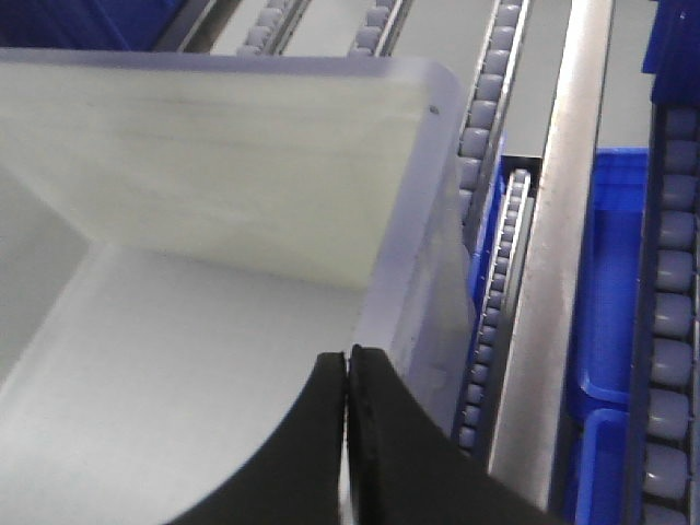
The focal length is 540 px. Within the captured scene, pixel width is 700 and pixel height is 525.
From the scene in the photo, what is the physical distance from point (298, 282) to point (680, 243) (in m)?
0.28

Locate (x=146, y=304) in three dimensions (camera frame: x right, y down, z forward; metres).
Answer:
(-0.174, 0.051, 0.466)

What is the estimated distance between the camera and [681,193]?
38.7 centimetres

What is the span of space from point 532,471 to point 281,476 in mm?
305

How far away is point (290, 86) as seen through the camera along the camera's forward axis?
0.26 metres

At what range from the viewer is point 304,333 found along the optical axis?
0.41 meters

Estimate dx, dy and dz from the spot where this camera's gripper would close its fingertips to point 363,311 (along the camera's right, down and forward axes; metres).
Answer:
(0.005, -0.008, 0.057)

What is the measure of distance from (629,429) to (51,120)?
41.9 cm

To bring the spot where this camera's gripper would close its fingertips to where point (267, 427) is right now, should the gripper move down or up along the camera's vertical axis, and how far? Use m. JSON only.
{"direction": "down", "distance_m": 0.098}

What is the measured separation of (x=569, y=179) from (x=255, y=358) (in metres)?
0.28

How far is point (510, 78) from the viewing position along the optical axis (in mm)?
537

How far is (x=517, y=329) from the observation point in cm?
37.1

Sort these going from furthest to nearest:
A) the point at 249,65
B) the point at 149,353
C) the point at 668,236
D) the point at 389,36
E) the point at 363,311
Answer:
the point at 389,36 → the point at 149,353 → the point at 668,236 → the point at 249,65 → the point at 363,311

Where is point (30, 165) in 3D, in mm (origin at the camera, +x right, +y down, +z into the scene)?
(-246, -61, 421)

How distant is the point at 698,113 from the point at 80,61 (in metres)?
0.43

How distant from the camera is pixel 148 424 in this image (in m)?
0.40

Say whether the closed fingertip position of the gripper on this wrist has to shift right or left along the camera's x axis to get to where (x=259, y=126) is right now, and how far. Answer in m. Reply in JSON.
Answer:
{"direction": "left", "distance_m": 0.049}

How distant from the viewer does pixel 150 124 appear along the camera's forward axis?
32.4 cm

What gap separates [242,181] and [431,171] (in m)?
0.17

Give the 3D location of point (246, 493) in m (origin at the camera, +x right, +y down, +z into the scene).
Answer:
(-0.013, 0.031, 0.067)

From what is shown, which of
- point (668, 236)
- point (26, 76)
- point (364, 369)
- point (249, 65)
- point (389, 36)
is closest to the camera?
point (364, 369)

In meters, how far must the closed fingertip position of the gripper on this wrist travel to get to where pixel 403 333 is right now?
0.06

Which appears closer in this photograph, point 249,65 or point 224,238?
point 249,65

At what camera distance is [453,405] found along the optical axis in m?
0.35

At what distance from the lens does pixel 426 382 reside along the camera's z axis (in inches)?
10.33

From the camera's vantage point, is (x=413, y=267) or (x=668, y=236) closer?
(x=413, y=267)

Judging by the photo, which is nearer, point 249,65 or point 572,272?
point 249,65
